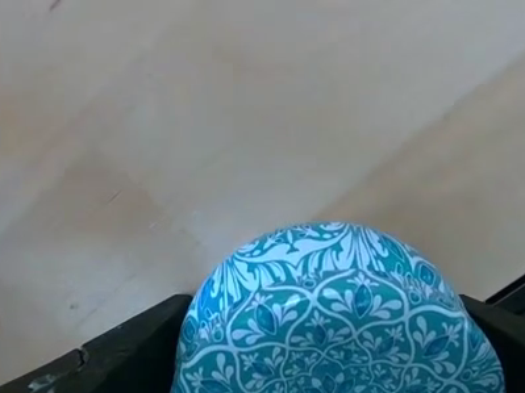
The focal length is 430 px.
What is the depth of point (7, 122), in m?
0.088
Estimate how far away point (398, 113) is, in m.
0.094
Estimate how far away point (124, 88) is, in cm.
8.7
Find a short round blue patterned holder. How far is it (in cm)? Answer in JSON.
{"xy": [341, 373], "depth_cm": 7.6}
